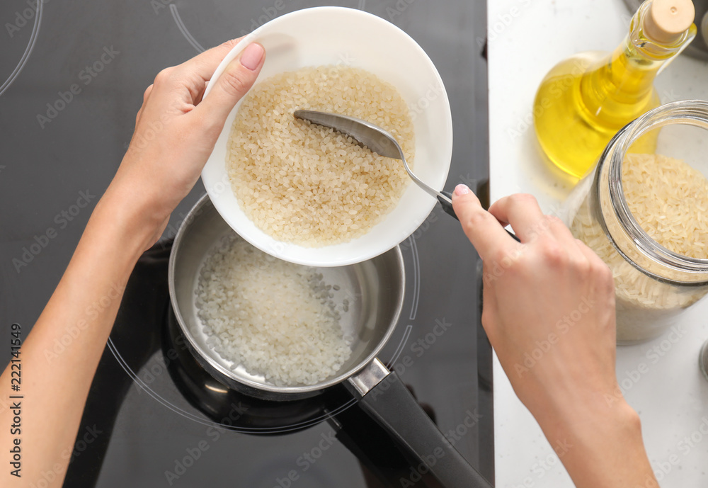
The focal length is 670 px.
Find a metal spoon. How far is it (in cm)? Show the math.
Position in the image: (376, 146)
Opposite edges: (297, 110), (518, 239)
Apparent span = sqrt((518 - 297)^2 + (239 - 110)^2) = 256 px
Actual span ≈ 16.5 cm
Depth = focal length * actual span / apparent span = 670 * 16.5 / 256 = 43.2 cm
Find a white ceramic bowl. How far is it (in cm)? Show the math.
Position in the image: (378, 60)
Opposite edges: (329, 264), (359, 11)
Apparent span = sqrt((359 - 329)^2 + (264 - 11)^2) = 255 px
Actual span ≈ 16.5 cm
Depth = focal length * actual span / apparent span = 670 * 16.5 / 255 = 43.4 cm
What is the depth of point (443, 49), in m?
0.514
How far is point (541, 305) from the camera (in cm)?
34.3
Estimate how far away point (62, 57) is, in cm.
48.8
